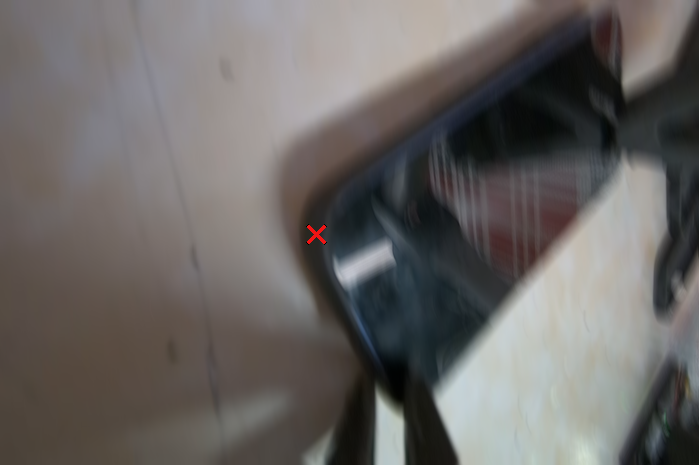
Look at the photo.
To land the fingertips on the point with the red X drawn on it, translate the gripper 0.016 metres left, 0.050 metres up and 0.002 metres forward.
